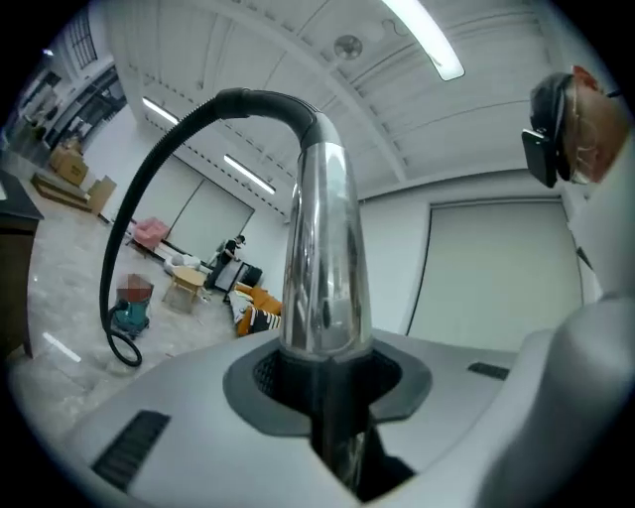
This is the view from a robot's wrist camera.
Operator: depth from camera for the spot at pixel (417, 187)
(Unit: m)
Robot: It's about 1.63 m away.
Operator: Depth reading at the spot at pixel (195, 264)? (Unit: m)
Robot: Around 2.83 m.
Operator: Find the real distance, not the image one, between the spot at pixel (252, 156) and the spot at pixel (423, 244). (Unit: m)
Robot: Approximately 2.81 m.
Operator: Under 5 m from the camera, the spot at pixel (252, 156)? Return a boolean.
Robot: True
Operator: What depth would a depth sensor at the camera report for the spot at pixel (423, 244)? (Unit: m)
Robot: I'd estimate 1.33 m.
